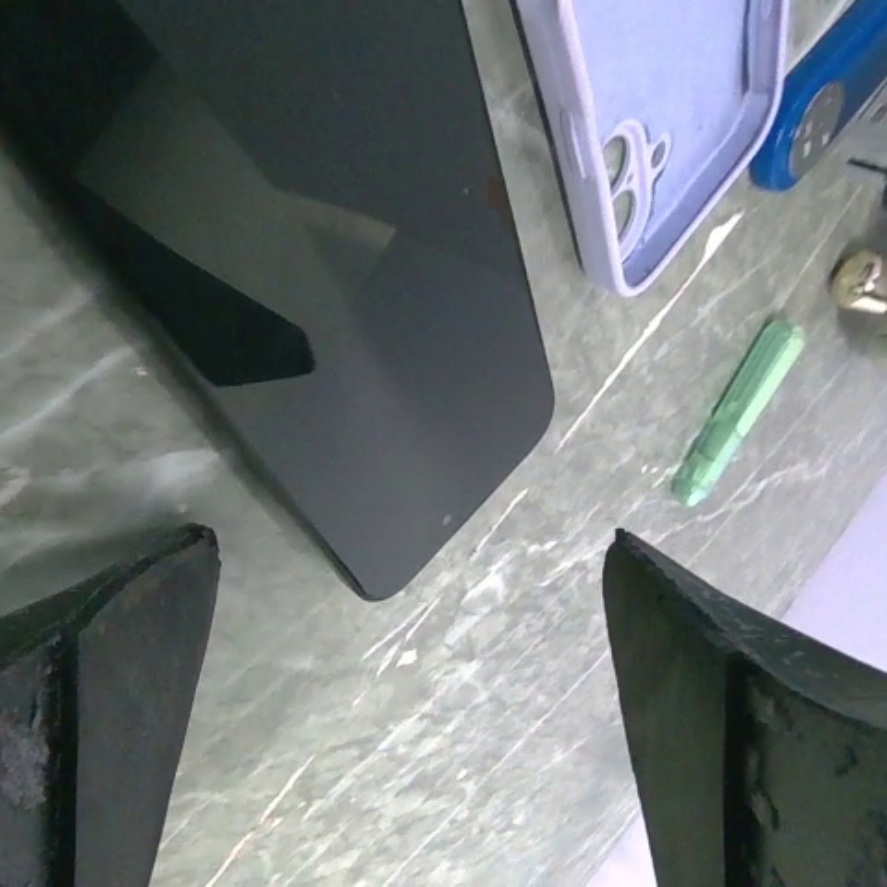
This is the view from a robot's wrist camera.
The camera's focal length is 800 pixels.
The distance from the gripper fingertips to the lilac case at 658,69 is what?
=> Around 121 mm.
